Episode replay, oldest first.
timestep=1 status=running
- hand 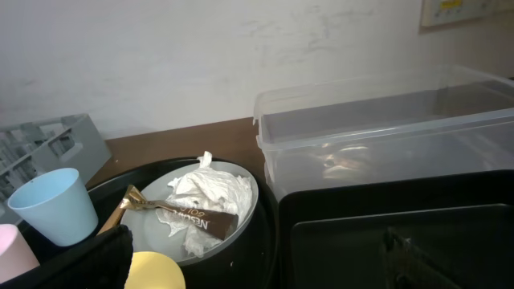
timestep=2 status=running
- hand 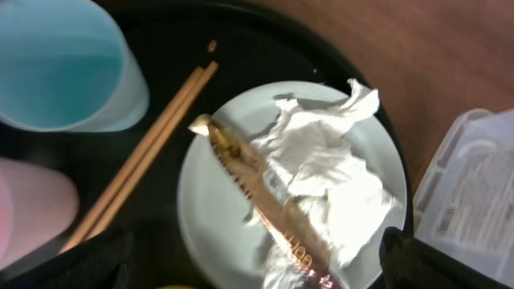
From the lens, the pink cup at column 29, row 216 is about 0.143 m away.
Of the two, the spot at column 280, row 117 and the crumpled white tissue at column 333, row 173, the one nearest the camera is the crumpled white tissue at column 333, row 173.
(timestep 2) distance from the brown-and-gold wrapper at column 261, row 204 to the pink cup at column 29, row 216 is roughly 0.138 m
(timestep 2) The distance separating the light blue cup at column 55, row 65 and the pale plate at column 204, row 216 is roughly 0.151 m.
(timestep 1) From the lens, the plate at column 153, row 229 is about 0.346 m away.
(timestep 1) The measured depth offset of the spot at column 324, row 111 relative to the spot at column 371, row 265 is 0.210 m.
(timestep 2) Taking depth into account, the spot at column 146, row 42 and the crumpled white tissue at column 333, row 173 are 0.194 m apart.
